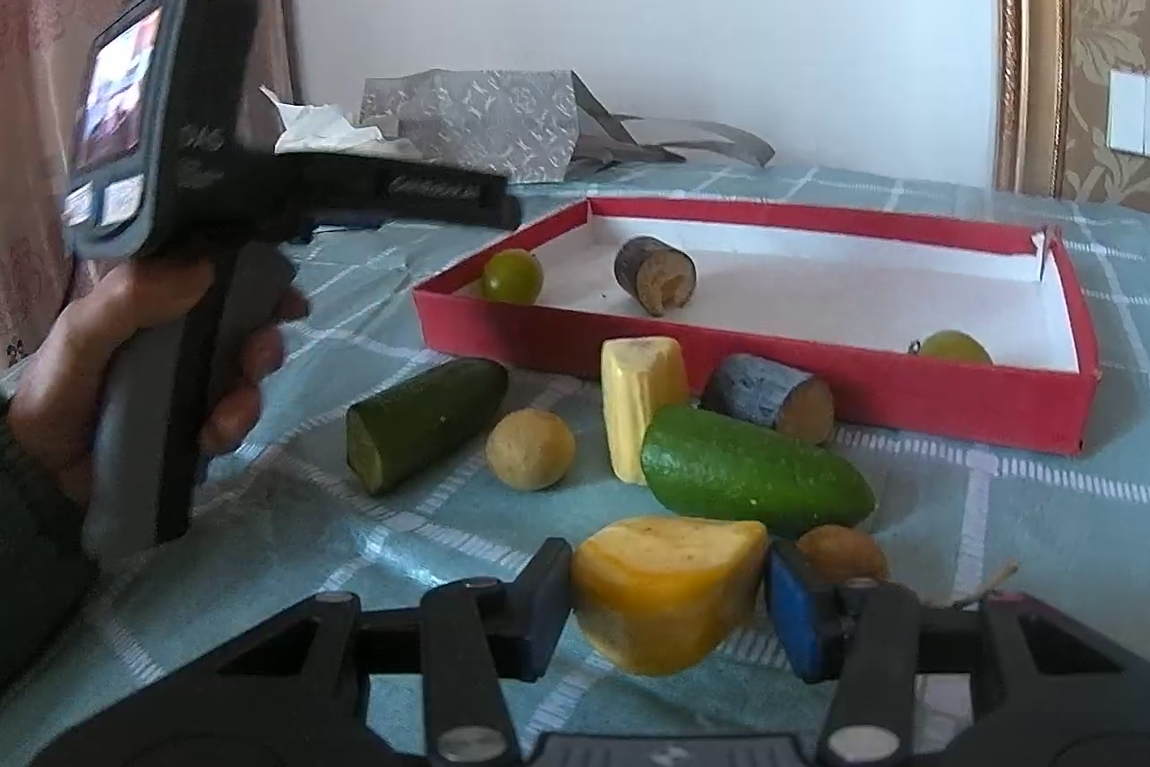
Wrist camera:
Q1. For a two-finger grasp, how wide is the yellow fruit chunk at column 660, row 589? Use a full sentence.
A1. To fit around the yellow fruit chunk at column 660, row 589, the fingers should spread 3.5 cm.

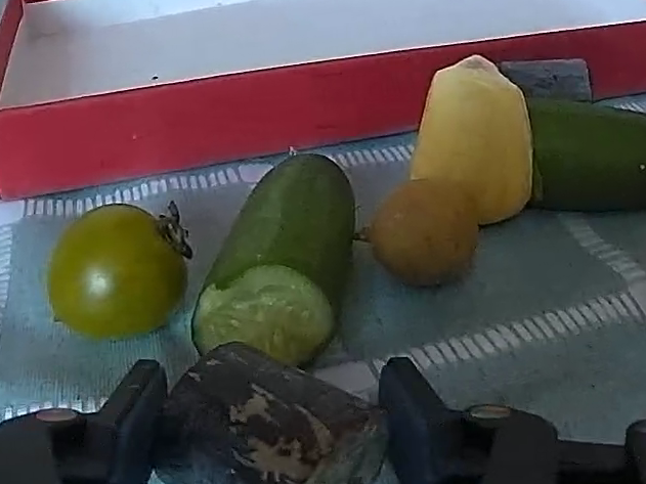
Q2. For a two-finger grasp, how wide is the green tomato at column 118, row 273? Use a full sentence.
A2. To fit around the green tomato at column 118, row 273, the fingers should spread 3.5 cm.

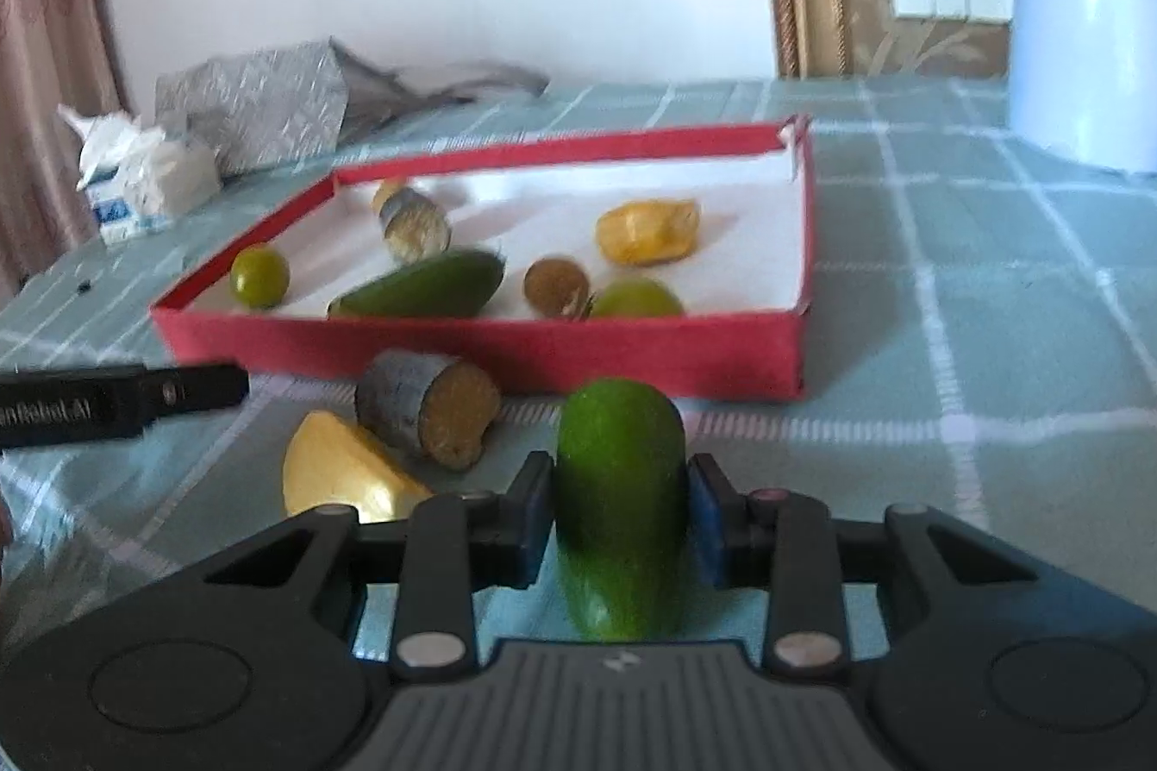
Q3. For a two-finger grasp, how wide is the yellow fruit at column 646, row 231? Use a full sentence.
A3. To fit around the yellow fruit at column 646, row 231, the fingers should spread 2.8 cm.

